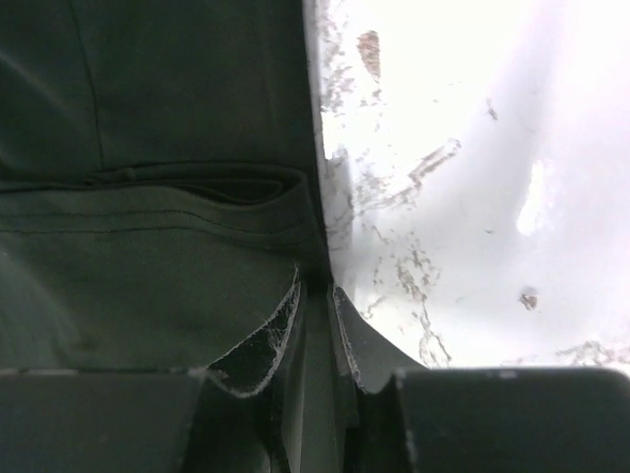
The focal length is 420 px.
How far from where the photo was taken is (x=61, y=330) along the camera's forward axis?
0.213 meters

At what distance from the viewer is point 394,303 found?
156 millimetres

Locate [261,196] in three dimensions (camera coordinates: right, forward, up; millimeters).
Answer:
(-20, 156, 15)

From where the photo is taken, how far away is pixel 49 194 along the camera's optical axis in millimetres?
180

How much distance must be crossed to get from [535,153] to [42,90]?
0.186 meters

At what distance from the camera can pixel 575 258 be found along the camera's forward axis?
0.419 feet

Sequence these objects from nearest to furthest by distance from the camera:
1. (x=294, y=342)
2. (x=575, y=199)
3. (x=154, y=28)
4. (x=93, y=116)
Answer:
(x=294, y=342) < (x=575, y=199) < (x=154, y=28) < (x=93, y=116)

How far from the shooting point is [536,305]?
5.38 inches

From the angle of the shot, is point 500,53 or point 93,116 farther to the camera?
point 93,116

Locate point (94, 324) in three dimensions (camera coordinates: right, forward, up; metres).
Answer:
(-0.106, 0.201, -0.042)

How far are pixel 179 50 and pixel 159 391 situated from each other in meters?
0.142

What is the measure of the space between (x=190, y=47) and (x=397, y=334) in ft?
0.423

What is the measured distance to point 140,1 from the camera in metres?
0.145

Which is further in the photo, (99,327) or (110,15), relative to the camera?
(99,327)

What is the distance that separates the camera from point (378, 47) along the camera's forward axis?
0.129 metres

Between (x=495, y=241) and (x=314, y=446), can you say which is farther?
(x=314, y=446)

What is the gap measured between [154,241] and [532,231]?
143mm

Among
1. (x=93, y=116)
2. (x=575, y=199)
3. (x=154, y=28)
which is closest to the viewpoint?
(x=575, y=199)

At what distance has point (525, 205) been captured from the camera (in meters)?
0.128

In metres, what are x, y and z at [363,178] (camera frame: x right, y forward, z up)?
(0.017, 0.145, 0.020)

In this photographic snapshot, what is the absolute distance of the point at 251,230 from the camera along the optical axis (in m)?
0.160

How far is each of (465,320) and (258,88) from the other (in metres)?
0.109

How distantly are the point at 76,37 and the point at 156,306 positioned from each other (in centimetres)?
11.2
